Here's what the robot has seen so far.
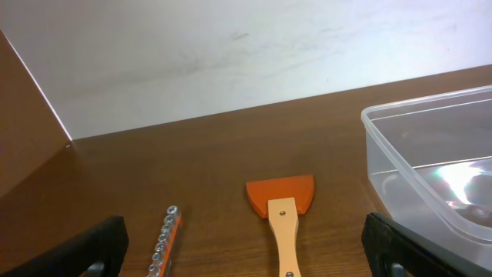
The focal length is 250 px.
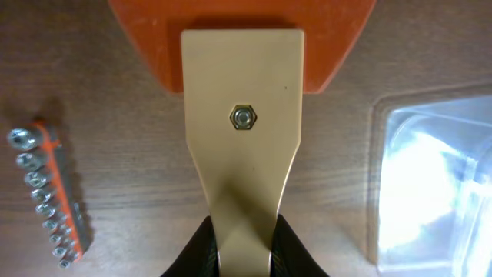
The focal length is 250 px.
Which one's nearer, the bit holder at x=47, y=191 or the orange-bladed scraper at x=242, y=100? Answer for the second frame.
the orange-bladed scraper

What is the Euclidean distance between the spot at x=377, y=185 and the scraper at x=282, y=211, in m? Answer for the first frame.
approx. 0.125m

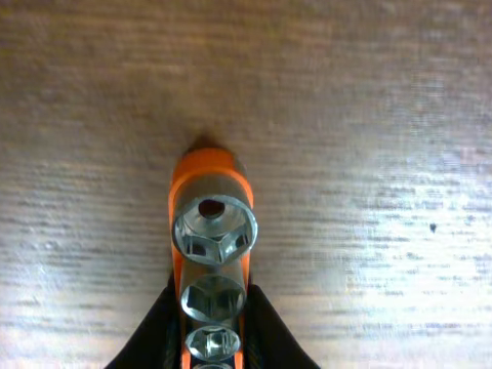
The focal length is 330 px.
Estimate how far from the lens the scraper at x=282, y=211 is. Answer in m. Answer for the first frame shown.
approx. 0.299m

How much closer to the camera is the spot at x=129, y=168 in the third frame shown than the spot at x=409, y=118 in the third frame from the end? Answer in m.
0.217m

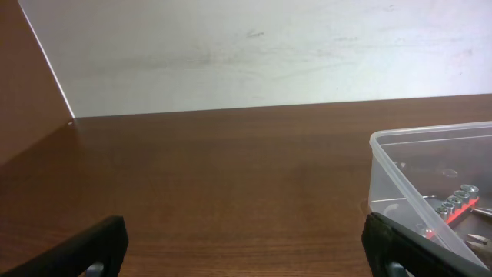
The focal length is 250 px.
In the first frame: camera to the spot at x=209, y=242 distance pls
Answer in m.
approx. 0.300m

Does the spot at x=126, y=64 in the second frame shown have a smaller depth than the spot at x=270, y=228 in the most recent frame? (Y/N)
Y

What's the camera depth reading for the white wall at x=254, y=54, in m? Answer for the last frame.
approx. 0.564m

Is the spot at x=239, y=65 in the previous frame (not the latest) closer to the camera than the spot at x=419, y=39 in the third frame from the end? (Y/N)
Y

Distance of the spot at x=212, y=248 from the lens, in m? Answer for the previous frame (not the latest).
approx. 0.069m

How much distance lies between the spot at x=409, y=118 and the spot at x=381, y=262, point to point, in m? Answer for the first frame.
approx. 0.265m

